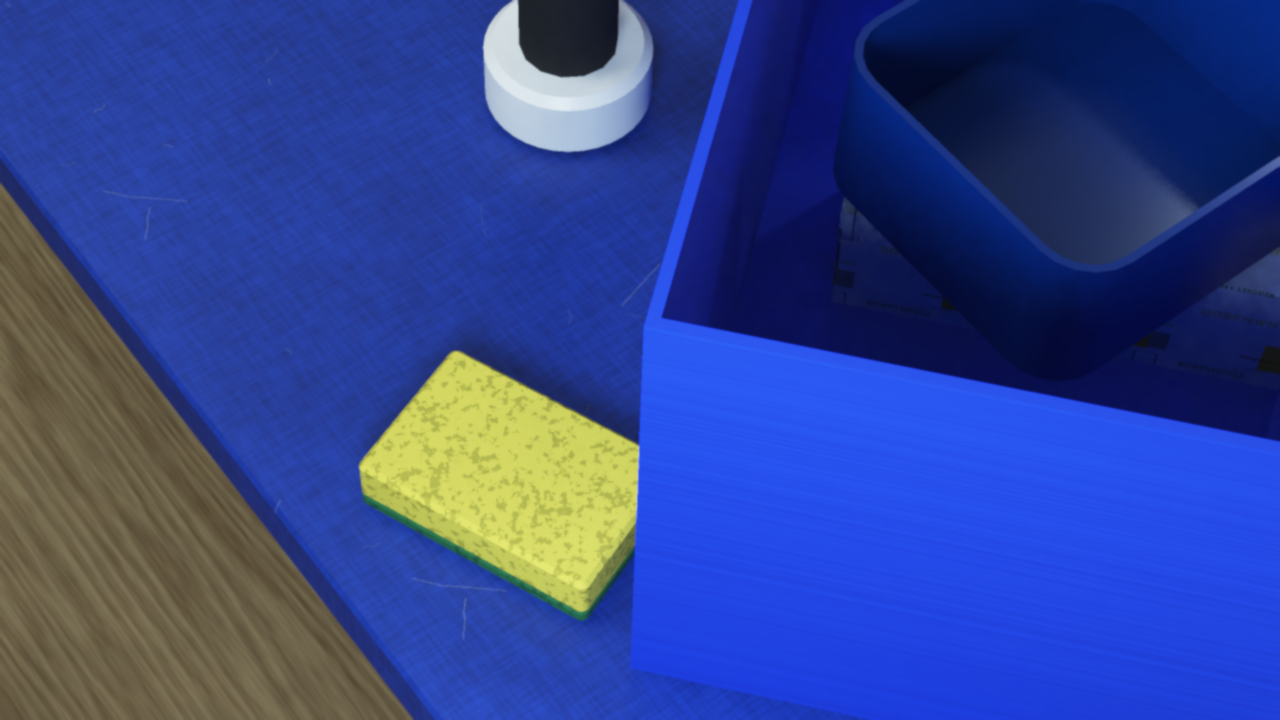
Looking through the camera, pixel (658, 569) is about 95.3 centimetres away.
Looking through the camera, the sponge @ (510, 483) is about 103.2 centimetres away.
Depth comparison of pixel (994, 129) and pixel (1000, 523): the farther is pixel (994, 129).
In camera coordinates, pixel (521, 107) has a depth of 114.8 centimetres.
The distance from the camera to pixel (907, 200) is 100.4 centimetres.
